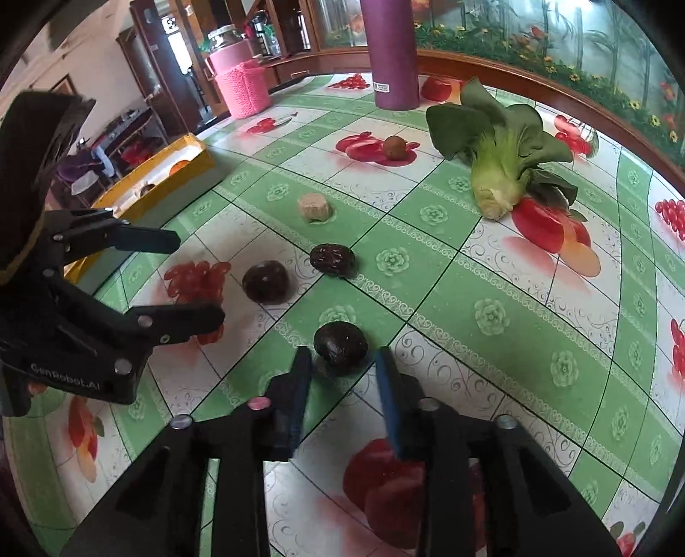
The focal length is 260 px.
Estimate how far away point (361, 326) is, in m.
0.140
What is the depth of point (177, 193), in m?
0.224
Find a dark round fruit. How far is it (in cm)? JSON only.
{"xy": [341, 343], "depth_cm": 11.9}
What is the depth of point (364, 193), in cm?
19.8
